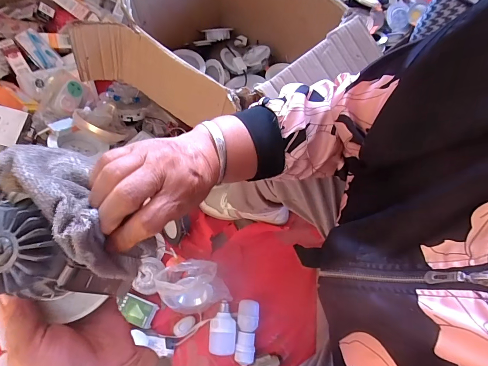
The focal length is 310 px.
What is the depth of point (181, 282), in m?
0.652
